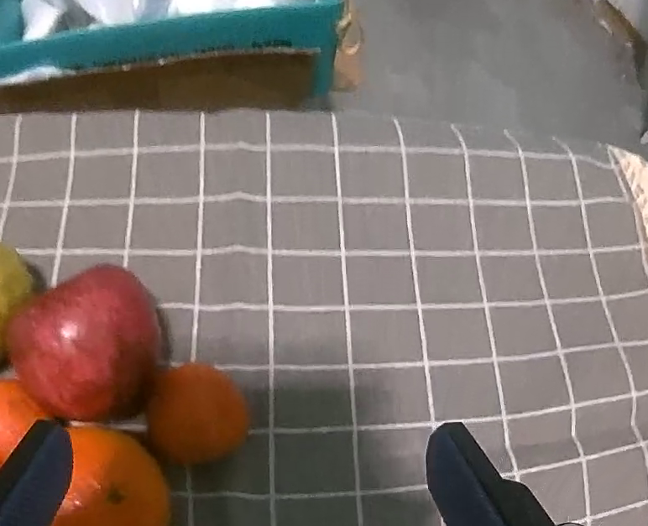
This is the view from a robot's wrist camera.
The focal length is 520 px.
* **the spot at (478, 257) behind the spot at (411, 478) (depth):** 7 centimetres.
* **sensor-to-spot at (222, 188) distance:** 29 centimetres.
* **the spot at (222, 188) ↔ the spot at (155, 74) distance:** 23 centimetres.
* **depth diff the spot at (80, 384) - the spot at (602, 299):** -11 centimetres.
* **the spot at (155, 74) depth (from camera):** 45 centimetres.
